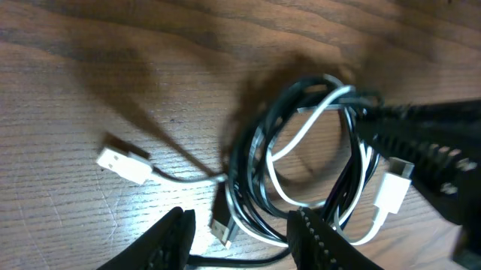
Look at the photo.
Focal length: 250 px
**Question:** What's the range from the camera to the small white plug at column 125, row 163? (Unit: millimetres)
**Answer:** 139 mm or so.

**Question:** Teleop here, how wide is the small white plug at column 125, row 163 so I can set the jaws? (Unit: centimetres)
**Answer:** About 1.5 cm.

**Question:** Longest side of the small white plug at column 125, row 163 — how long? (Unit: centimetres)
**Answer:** That's around 3.0 cm.

